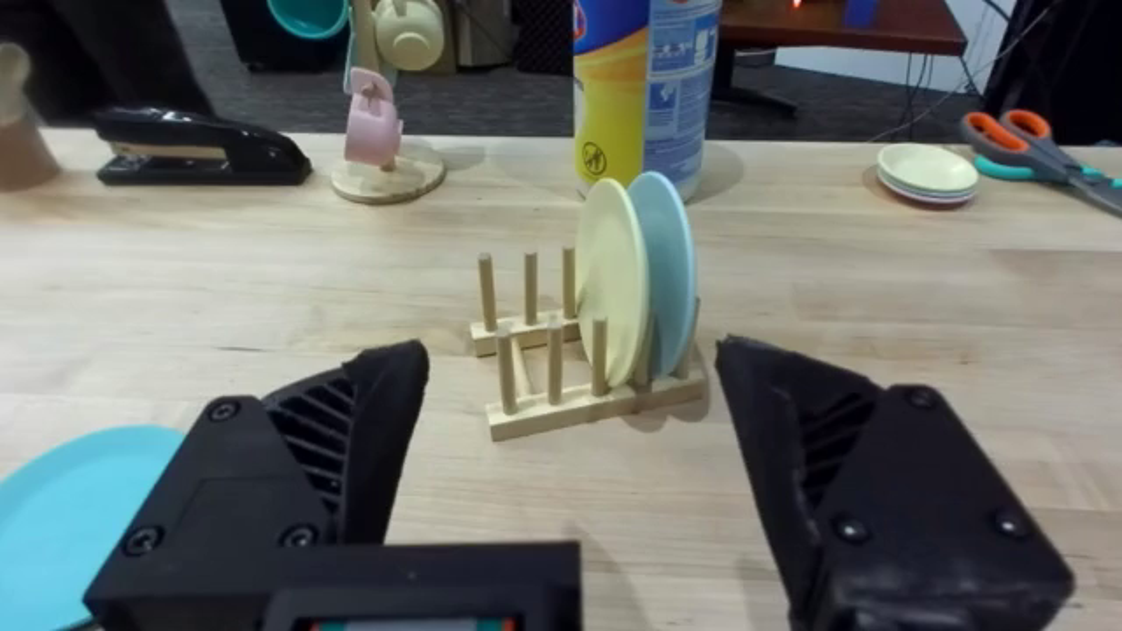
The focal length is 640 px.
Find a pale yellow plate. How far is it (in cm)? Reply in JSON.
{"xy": [614, 283], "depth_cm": 34.4}
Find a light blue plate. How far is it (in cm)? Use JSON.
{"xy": [663, 225], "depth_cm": 32.9}
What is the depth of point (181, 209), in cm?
54.7
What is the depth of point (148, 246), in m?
0.51
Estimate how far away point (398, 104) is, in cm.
286.2
